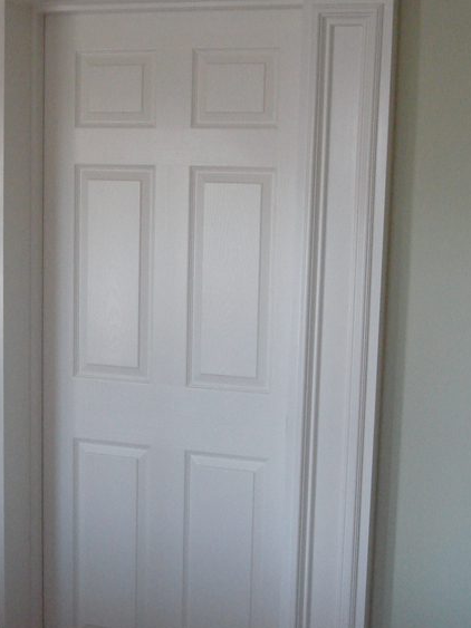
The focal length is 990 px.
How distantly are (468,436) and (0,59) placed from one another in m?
1.56

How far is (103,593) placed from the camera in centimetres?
288

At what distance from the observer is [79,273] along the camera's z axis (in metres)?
2.81

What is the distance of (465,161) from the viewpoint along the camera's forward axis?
2401 mm

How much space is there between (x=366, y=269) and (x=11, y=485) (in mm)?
1185

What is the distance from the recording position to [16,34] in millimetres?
2672

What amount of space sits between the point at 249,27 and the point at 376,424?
1081 millimetres

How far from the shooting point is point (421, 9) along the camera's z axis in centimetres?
239

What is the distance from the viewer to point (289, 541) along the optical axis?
252 cm

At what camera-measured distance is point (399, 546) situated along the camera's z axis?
2522 mm

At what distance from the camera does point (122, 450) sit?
2.82 m

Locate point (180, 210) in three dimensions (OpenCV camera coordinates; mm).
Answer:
(-151, -282, 2694)

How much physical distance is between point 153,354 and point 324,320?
0.55 meters

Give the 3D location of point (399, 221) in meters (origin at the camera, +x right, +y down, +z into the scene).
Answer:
(0.40, -0.23, 2.45)

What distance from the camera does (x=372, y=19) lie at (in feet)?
7.79

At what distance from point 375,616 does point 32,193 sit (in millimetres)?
1480

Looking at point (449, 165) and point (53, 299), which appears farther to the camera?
point (53, 299)

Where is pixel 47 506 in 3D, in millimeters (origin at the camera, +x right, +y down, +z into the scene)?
(-560, 575, 2909)

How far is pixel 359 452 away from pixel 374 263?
0.47 meters
